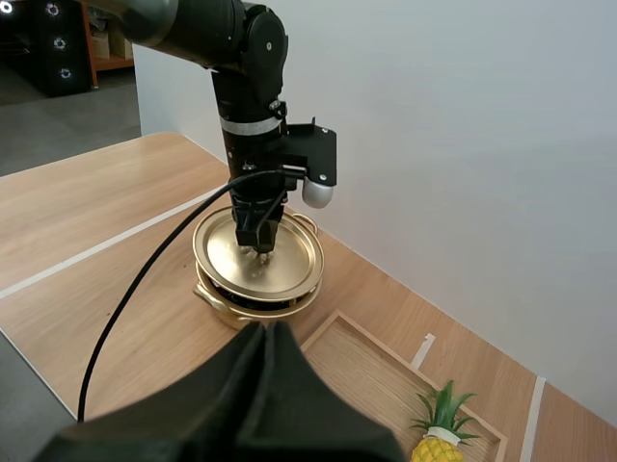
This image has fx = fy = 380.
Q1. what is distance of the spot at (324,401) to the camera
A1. 2.6 in.

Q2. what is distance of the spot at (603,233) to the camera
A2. 16.7 in.

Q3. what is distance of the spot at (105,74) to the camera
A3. 94.3 in.

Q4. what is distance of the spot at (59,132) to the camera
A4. 73.5 in.

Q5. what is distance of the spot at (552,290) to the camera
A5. 19.2 in.

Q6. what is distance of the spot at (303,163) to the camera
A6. 14.5 in.

